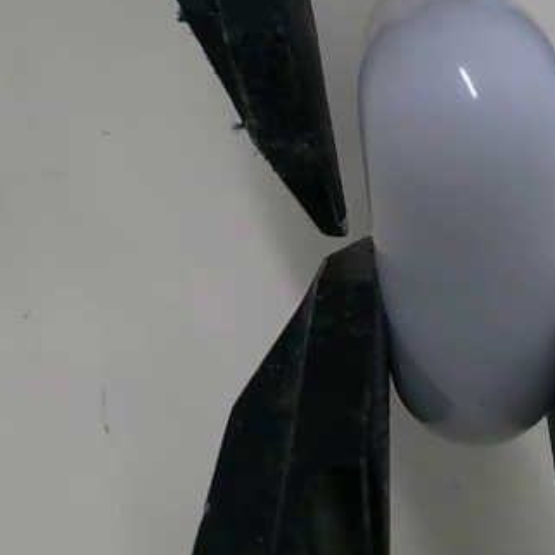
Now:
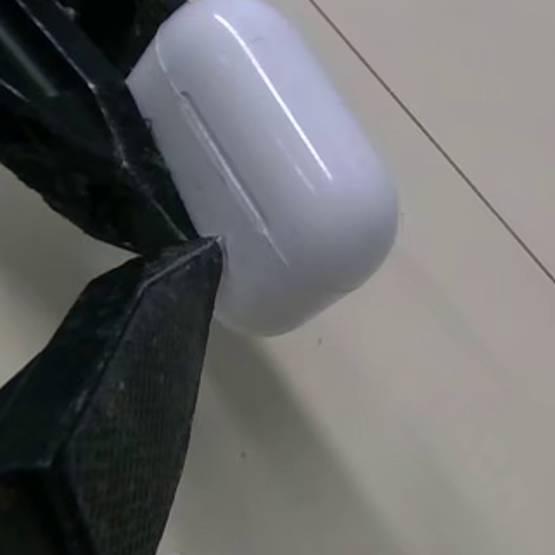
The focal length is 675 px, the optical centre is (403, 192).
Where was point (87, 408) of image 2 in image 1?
on the gripper
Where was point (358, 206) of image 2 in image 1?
moved
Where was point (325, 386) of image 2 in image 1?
hidden
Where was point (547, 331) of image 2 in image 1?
out of view
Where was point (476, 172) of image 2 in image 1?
out of view
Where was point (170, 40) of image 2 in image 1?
moved
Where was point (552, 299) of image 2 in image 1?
out of view
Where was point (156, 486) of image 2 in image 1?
on the gripper
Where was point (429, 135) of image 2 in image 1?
out of view
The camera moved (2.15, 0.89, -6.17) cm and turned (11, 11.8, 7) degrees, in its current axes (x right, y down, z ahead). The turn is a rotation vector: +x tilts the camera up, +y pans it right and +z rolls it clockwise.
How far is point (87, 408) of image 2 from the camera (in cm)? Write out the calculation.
In image 1: it moves with the camera, so can't triangulate
Depth ≈ 6.1 cm
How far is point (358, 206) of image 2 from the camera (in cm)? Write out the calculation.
In image 1: it moved, so can't triangulate
Depth ≈ 10.0 cm
